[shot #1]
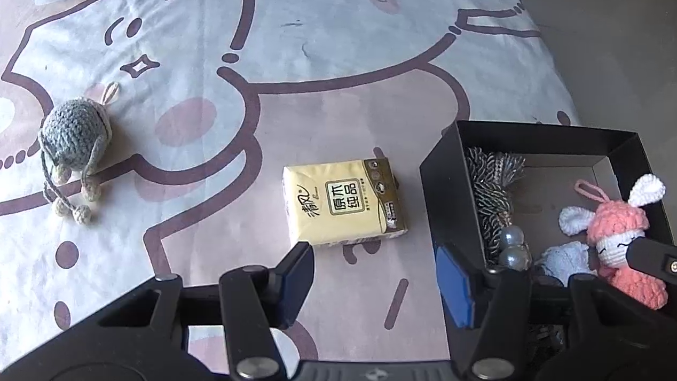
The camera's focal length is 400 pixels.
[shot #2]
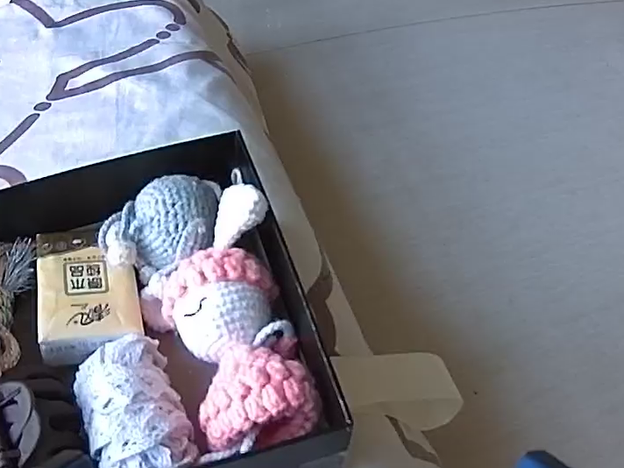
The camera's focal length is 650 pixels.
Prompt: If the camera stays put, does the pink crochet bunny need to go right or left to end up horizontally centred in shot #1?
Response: left

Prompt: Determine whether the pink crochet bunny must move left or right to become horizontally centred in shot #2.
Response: right

